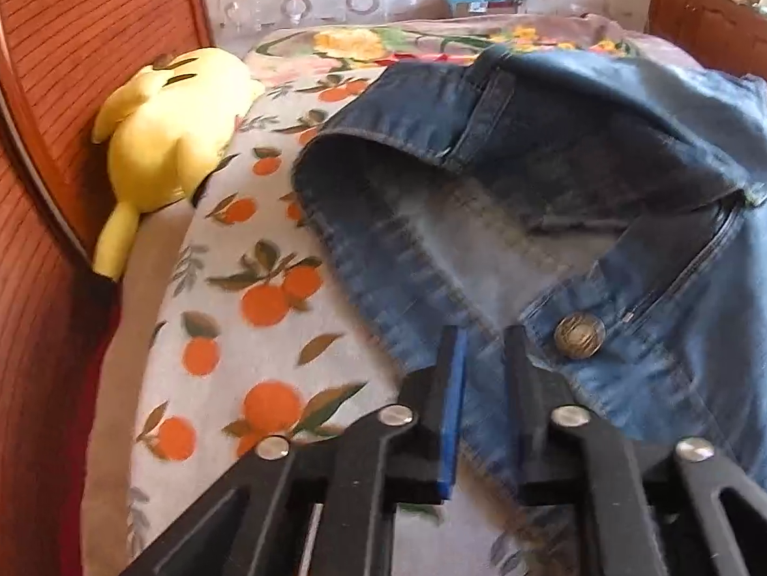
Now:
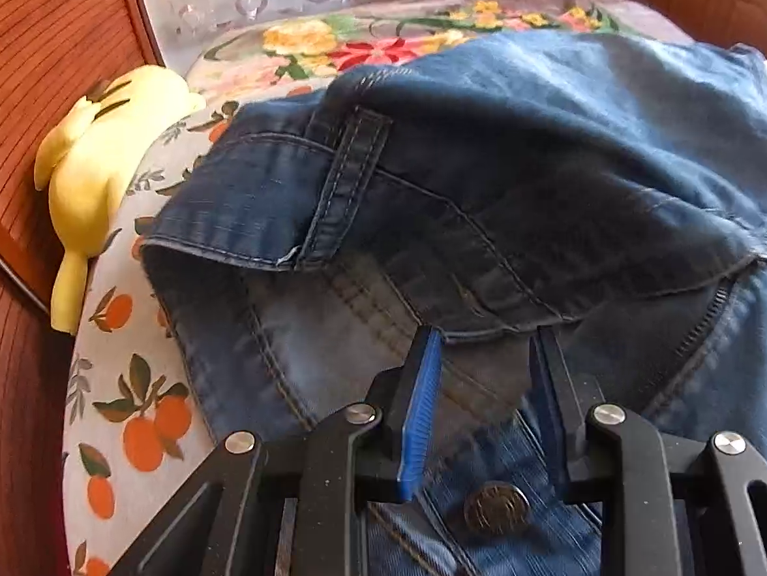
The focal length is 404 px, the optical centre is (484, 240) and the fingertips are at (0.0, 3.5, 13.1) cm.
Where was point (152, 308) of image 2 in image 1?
[281, 207]
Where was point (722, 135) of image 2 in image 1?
[726, 132]
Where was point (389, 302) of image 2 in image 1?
[494, 207]
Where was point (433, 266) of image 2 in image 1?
[526, 187]
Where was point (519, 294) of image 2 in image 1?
[585, 208]
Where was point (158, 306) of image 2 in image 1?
[290, 204]
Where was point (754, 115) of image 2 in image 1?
[751, 120]
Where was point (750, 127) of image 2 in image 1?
[747, 126]
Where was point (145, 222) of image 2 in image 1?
[264, 150]
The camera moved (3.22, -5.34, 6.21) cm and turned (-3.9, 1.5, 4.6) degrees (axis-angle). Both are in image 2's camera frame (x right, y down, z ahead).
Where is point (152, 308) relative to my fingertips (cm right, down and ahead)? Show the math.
Match in image 1: (281, 207)
Lens distortion: too large to triangulate
Depth ≈ 13.6 cm
Right of the camera ≈ -15.2 cm
Down from the camera ≈ 3.1 cm
From the fingertips = (right, down, depth) − fingertips = (-15.2, 3.1, 13.6) − (0.0, 3.5, 13.1) = (-15.2, -0.4, 0.5) cm
Would the fingertips close on that exact spot? no
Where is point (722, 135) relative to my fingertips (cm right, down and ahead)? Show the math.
Match in image 1: (726, 132)
Lens distortion: too large to triangulate
Depth ≈ 18.4 cm
Right of the camera ≈ 12.8 cm
Down from the camera ≈ -5.6 cm
From the fingertips = (right, down, depth) − fingertips = (12.8, -5.6, 18.4) − (0.0, 3.5, 13.1) = (12.8, -9.1, 5.3) cm
Would the fingertips close on that exact spot? no
